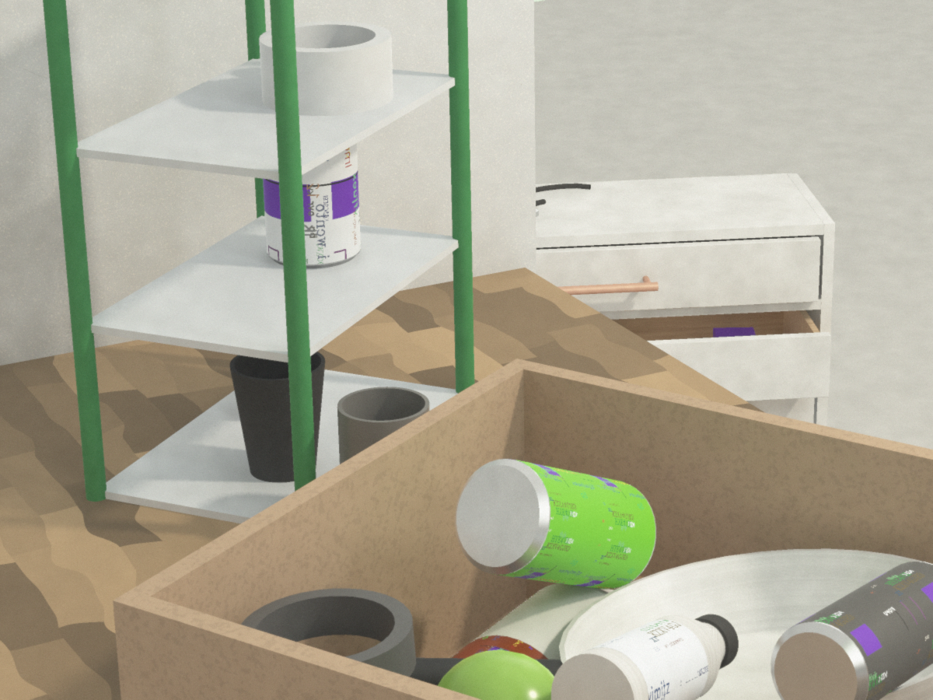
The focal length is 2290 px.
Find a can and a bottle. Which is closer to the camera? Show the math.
Can: pixel (554, 525), depth ~ 128.5 cm
Bottle: pixel (651, 662), depth ~ 113.7 cm
Comparison: 113.7 < 128.5
Closer to the camera: bottle
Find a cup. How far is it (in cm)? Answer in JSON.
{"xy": [271, 413], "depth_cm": 169.9}
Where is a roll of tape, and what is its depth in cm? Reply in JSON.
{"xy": [335, 68], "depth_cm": 167.8}
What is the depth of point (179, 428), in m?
1.844
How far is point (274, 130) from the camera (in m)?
1.656
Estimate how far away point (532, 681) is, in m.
1.178
